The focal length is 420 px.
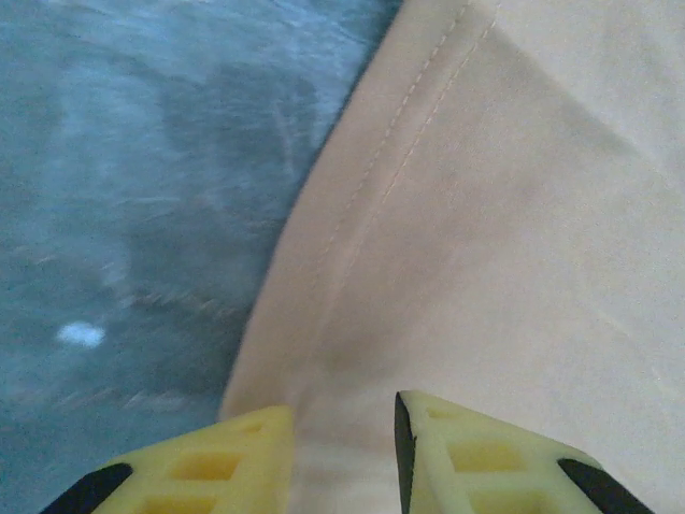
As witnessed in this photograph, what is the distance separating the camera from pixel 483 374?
0.400ft

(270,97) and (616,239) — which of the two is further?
(616,239)

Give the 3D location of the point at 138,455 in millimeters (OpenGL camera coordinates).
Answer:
(-32, -31, -66)

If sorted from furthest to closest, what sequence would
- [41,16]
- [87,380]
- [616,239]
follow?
1. [616,239]
2. [87,380]
3. [41,16]

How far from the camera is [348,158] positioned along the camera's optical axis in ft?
0.305

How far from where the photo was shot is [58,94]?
0.259 ft

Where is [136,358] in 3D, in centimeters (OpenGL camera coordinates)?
(-4.8, -2.3, -9.6)

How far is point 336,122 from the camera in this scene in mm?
91

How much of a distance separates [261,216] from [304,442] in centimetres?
6.2

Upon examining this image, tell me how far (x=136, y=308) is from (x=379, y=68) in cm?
7.4

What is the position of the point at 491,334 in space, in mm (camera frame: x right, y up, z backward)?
(42, -22, -118)

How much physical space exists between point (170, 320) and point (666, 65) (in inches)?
5.27

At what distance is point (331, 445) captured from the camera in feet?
0.376

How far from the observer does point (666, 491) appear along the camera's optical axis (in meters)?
0.164

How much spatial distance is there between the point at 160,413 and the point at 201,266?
0.039 metres

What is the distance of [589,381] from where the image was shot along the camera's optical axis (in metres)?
0.134

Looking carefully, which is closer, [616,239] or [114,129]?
[114,129]

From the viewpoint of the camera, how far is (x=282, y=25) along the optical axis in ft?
0.275

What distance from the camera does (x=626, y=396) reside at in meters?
0.141

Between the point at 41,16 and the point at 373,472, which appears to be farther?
the point at 373,472

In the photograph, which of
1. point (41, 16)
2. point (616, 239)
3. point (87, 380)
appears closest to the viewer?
point (41, 16)

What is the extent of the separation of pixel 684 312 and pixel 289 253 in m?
0.127

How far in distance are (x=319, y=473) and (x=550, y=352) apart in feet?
0.248
